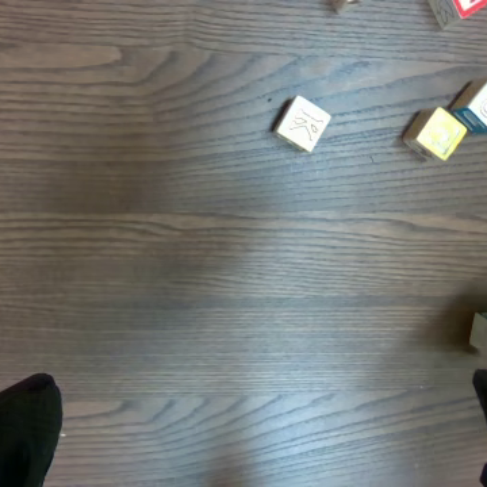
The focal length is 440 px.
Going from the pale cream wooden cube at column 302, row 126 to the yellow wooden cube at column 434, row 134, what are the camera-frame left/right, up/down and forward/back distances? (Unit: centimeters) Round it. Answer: 10 right; 0 down; 1 forward
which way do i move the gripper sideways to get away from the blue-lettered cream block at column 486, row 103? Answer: left
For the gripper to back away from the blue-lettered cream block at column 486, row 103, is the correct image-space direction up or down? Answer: down
